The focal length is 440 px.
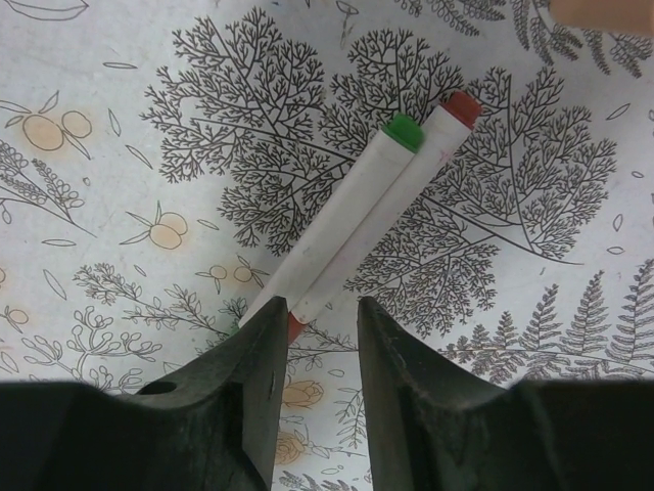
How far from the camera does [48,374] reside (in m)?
0.182

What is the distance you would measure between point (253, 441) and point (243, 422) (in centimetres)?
1.3

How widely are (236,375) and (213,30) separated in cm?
9.5

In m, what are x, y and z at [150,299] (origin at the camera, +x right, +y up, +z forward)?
(-0.067, -0.020, 0.166)

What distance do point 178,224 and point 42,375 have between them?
97 millimetres

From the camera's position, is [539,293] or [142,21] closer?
[142,21]

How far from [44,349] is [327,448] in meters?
0.135

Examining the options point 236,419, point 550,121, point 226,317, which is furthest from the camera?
point 226,317

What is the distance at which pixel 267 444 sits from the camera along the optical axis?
9.8 cm

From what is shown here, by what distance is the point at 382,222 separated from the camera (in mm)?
142

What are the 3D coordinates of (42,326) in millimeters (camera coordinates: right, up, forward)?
(-111, -32, 169)

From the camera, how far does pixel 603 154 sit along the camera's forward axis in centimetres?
14.8

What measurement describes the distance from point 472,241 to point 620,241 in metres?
0.058

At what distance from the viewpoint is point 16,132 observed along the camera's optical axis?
0.133 metres

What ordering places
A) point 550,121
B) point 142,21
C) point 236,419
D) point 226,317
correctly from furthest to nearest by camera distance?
point 226,317 → point 550,121 → point 142,21 → point 236,419

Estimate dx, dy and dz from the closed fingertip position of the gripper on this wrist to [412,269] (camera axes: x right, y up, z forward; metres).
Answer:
(0.034, 0.011, 0.017)

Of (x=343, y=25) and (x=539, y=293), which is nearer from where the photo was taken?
(x=343, y=25)

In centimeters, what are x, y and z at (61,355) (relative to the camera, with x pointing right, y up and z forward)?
(-10.8, -4.5, 17.7)

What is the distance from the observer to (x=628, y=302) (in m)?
0.181

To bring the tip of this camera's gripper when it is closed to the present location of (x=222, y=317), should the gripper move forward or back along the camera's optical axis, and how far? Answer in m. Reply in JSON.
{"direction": "forward", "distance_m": 0.023}

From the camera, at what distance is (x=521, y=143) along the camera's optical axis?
144mm

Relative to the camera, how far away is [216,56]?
12.6 centimetres

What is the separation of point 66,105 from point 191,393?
0.105 metres

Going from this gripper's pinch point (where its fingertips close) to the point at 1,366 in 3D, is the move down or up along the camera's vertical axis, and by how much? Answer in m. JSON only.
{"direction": "down", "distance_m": 0.030}

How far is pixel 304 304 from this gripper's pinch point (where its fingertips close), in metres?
0.010

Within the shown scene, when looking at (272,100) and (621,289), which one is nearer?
(272,100)

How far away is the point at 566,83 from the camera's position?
0.136m
